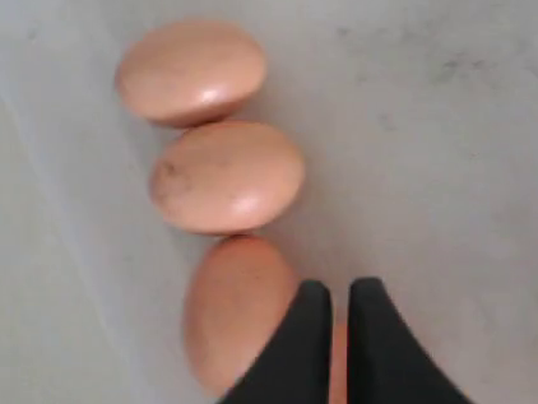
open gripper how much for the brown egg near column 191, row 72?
5.6 centimetres
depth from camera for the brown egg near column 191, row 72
23.1 centimetres
